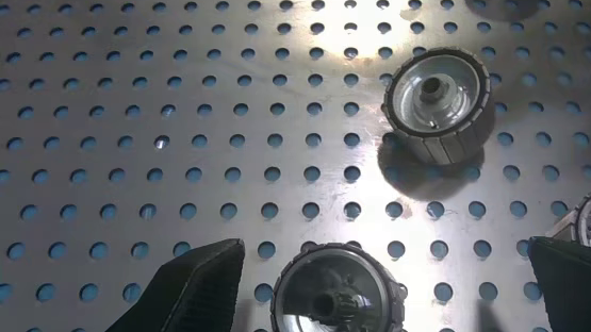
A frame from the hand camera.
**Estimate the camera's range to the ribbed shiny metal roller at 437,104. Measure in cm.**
~14cm

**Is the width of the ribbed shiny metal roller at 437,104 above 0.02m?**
yes

